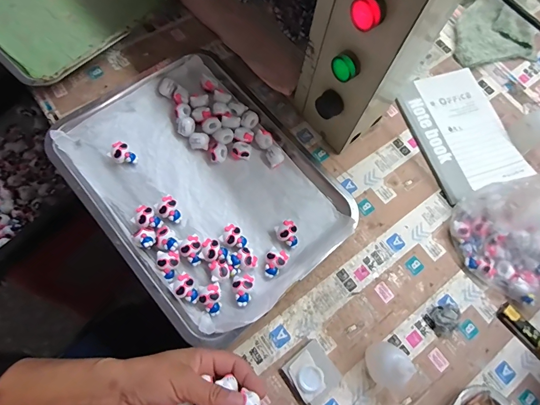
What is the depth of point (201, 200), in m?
0.44
